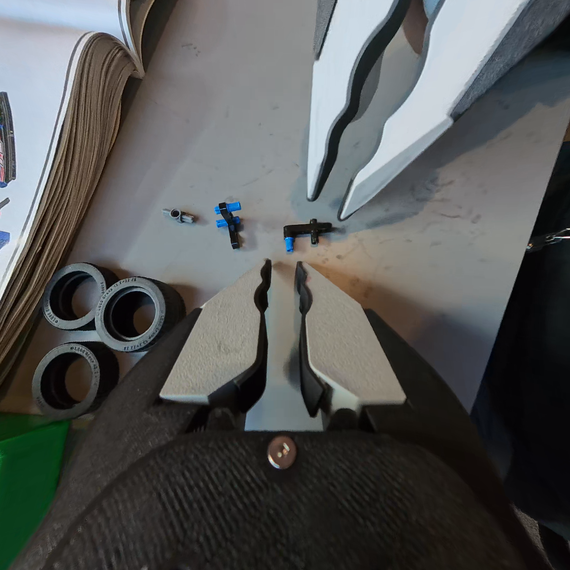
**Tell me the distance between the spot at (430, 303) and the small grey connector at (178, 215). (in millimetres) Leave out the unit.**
175

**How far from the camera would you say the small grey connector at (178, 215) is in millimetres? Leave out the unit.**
166

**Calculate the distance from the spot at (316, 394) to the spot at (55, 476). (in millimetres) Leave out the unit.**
158

